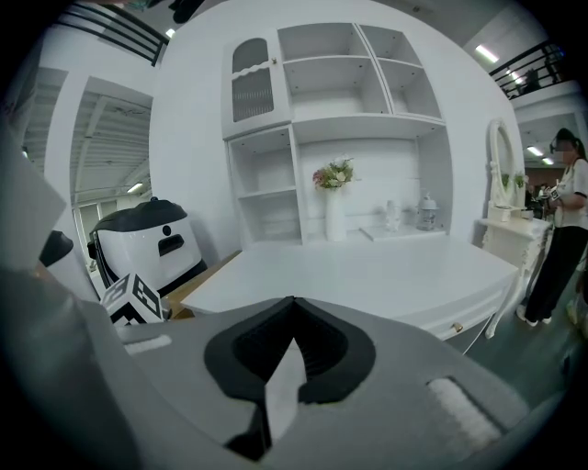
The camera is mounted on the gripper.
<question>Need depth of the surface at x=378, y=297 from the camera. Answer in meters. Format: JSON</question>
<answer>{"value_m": 0.245}</answer>
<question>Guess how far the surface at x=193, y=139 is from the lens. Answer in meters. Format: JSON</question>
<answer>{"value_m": 0.752}</answer>
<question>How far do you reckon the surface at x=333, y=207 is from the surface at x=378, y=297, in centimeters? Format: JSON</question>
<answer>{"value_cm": 39.7}</answer>
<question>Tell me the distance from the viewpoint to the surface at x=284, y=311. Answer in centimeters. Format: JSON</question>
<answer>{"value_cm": 8.8}</answer>
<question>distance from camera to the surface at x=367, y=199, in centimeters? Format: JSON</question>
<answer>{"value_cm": 68.3}</answer>
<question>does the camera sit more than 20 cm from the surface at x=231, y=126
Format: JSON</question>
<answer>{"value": true}</answer>
